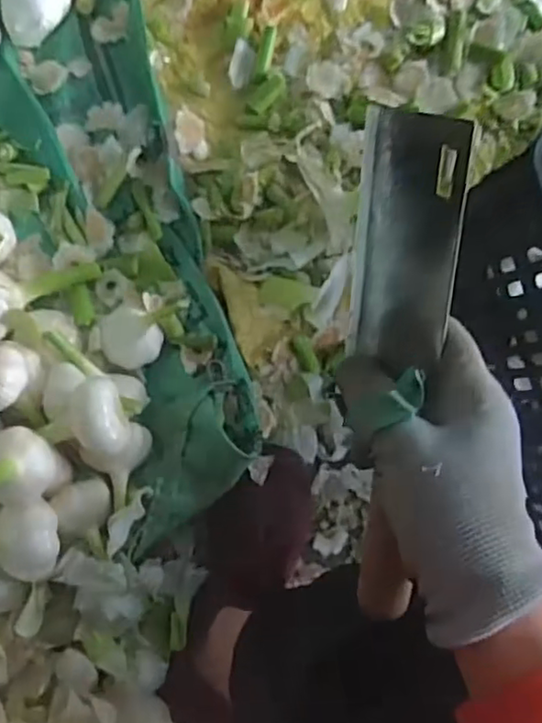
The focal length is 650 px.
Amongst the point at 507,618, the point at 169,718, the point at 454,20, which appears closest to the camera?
the point at 507,618

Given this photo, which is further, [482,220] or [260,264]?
[260,264]

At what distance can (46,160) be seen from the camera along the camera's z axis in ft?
1.854

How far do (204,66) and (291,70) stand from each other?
0.269ft

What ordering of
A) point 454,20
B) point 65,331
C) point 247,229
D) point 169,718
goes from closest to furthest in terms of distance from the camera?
point 169,718
point 65,331
point 247,229
point 454,20

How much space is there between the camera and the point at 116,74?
0.593 metres

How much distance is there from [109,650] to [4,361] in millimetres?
235

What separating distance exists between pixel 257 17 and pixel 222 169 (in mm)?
155

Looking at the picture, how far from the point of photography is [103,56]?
596 millimetres

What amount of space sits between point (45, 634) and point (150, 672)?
87mm

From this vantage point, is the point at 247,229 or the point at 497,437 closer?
the point at 497,437

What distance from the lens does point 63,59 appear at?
23.44 inches

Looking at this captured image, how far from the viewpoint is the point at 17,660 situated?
17.94 inches

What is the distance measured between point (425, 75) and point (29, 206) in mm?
396

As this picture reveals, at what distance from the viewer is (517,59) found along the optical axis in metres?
0.675

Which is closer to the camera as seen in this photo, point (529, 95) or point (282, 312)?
point (282, 312)

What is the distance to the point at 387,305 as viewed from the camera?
305 millimetres

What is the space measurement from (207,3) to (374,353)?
46.8 cm

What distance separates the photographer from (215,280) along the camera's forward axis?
57.3 centimetres

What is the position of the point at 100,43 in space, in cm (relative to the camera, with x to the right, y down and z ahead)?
(-15.6, -28.8, 60.0)

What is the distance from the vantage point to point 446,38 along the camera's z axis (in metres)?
0.658

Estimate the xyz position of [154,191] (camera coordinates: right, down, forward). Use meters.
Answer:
(-0.105, -0.151, 0.584)

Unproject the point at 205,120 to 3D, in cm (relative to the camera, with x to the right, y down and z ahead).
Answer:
(-6.2, -22.4, 61.8)
